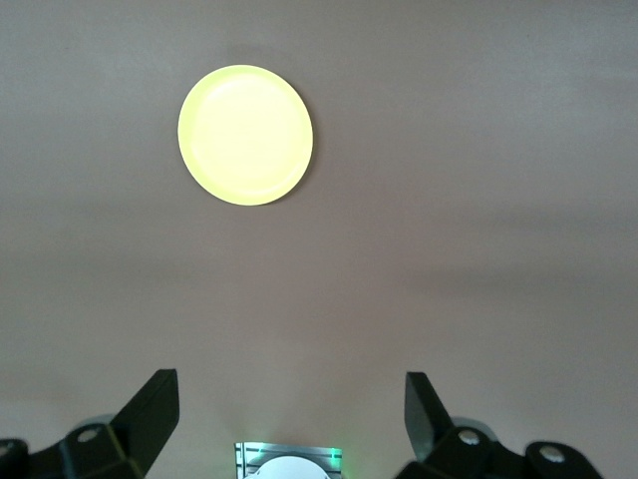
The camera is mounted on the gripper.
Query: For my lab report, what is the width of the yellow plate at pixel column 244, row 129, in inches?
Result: I'd say 7.3 inches.
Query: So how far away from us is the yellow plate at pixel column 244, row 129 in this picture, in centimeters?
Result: The yellow plate at pixel column 244, row 129 sits about 53.3 centimeters away.
